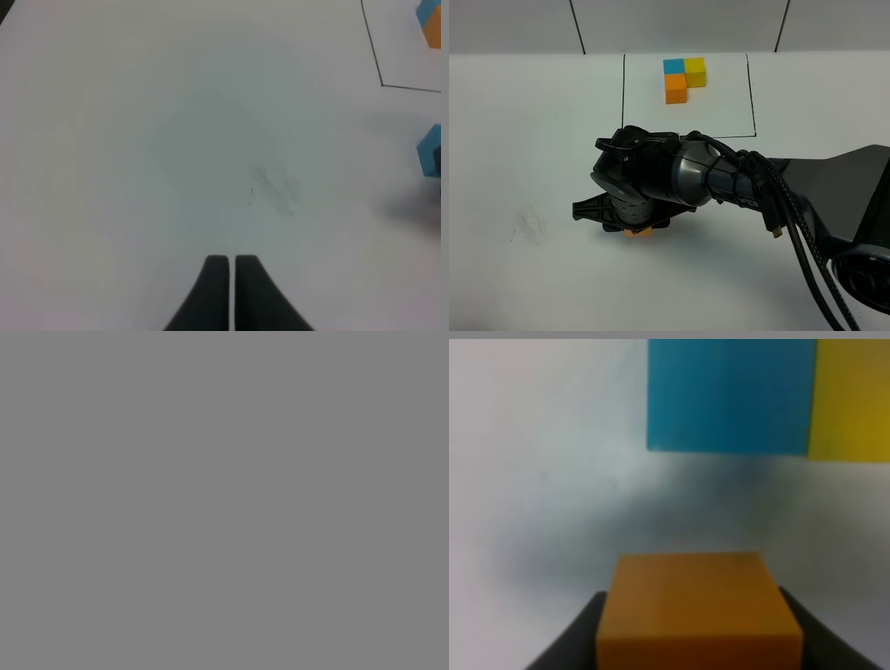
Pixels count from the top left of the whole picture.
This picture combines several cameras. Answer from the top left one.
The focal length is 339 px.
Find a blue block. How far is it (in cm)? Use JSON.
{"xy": [429, 147], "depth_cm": 38.8}
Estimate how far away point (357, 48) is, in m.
0.510
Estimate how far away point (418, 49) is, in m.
0.516
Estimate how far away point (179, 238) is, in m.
0.338
